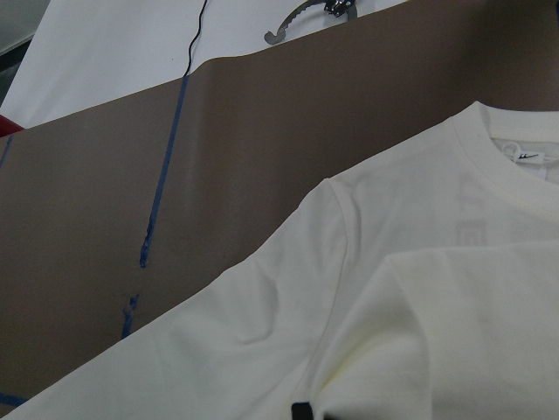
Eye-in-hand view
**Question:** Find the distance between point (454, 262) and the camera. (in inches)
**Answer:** 9.6 inches

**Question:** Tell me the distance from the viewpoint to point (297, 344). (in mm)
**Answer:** 310 millimetres

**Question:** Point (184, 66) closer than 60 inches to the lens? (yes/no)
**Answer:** yes

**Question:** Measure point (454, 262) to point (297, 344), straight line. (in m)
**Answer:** 0.134 metres

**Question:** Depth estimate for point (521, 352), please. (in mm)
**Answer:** 222 millimetres

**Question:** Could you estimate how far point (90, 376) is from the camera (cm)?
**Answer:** 39.5 centimetres

